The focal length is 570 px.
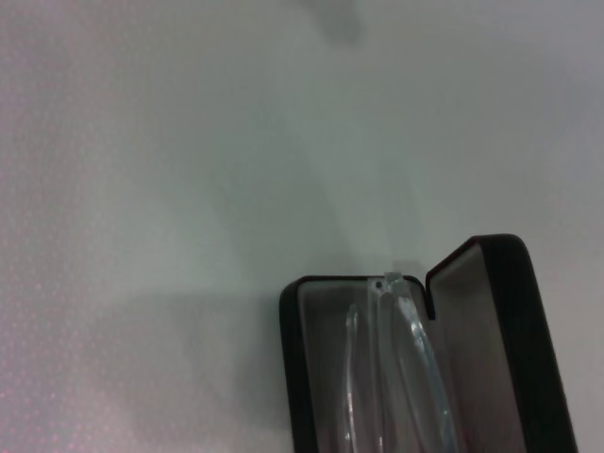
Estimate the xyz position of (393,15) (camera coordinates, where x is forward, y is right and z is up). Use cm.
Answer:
(31.2, 4.6, 11.5)

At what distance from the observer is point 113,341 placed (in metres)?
0.195

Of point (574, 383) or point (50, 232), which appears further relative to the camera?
point (574, 383)

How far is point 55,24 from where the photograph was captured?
216mm

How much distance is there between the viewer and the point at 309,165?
254 mm

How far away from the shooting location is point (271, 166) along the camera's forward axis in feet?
0.802

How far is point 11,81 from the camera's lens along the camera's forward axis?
0.670 ft

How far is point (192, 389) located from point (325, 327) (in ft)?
0.175

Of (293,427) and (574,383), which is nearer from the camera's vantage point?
(293,427)

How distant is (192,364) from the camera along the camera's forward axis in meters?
0.204

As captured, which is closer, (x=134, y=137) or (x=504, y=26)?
(x=134, y=137)

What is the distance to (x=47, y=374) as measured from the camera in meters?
0.183

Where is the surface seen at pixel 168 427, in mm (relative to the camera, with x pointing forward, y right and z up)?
(194, -47, -67)

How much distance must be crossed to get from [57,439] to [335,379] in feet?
0.312

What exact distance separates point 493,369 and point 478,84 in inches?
7.53

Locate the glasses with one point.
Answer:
[408,372]

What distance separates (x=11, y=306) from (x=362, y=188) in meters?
0.150

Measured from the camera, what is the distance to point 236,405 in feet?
0.678
